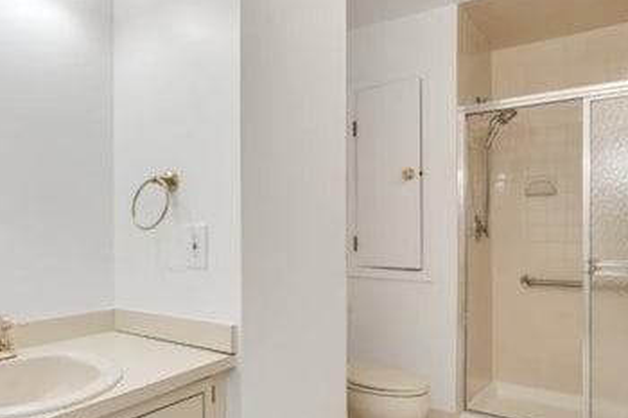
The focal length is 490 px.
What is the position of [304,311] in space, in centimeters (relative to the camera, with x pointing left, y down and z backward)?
(4, 34, -161)

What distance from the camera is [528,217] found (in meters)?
3.37

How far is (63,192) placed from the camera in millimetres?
1469

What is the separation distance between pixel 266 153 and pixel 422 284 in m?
1.73

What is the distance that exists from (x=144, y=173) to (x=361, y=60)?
194 cm

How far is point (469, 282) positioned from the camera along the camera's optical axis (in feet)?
9.60

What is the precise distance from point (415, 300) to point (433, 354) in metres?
0.31

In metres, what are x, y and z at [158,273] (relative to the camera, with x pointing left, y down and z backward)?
(0.51, 0.21, -1.51)

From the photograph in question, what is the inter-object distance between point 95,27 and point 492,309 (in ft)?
9.54

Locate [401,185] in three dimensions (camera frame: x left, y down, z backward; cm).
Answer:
(-47, -13, -297)

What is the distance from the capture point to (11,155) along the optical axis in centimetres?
132

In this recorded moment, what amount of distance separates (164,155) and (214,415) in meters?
0.80

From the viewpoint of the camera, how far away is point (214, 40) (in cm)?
140

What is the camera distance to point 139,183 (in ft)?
5.14

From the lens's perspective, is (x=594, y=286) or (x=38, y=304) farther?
(x=594, y=286)

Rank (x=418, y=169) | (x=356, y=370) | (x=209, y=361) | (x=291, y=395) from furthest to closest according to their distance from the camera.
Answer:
(x=418, y=169) > (x=356, y=370) > (x=291, y=395) > (x=209, y=361)

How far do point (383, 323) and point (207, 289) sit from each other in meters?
1.79

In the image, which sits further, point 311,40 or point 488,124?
point 488,124

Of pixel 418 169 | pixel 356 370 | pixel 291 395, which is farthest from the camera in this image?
pixel 418 169

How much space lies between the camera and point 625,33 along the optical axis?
327 centimetres

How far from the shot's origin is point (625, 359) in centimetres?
281

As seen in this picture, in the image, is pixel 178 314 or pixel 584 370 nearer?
pixel 178 314

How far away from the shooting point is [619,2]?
2.98 m
